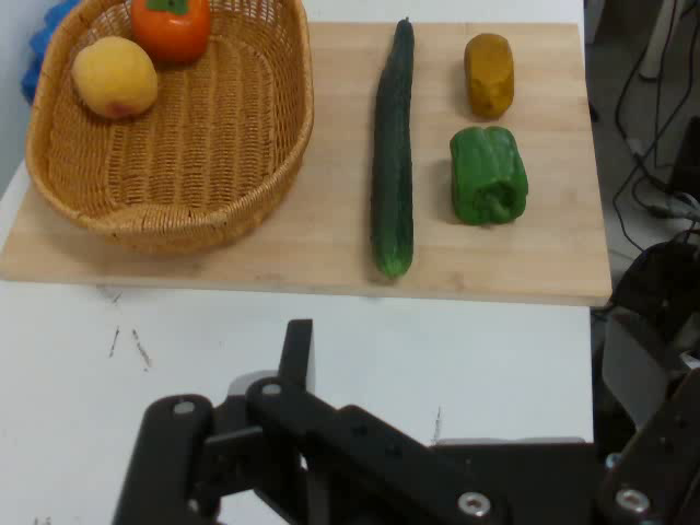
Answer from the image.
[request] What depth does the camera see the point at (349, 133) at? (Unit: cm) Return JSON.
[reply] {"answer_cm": 69.4}
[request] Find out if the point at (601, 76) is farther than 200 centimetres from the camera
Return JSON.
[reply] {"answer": false}
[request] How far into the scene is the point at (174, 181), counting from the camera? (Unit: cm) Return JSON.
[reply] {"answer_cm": 66.2}
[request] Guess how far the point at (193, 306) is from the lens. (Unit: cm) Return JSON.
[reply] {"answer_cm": 60.6}
